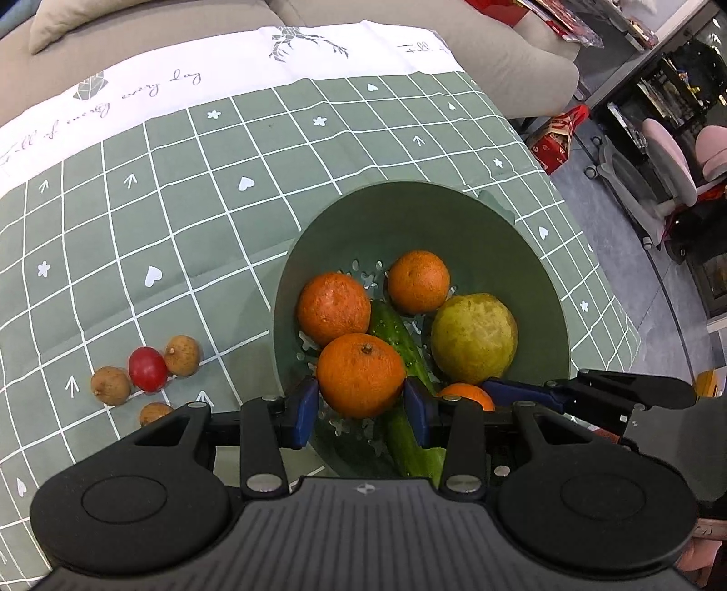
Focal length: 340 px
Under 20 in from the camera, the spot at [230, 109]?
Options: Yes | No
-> Yes
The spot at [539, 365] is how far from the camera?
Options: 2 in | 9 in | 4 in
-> 9 in
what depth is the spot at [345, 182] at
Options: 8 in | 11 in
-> 11 in
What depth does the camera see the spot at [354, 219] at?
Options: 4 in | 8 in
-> 8 in
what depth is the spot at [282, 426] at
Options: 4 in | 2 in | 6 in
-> 4 in
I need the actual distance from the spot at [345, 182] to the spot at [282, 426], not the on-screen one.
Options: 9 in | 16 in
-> 9 in
